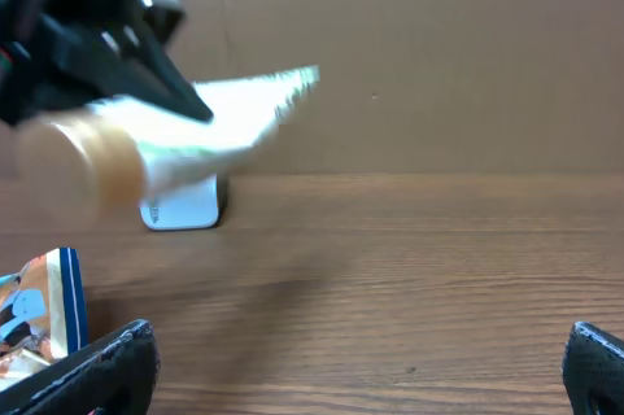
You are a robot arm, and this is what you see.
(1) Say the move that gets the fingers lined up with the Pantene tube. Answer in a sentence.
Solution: For the TCP to aim directly at the Pantene tube, the required in-plane correction is 0.106 metres left and 0.010 metres up.
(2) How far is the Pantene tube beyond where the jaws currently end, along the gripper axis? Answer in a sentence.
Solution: Depth-wise, along the approach, the Pantene tube lies in front of the fingers by 0.092 metres.
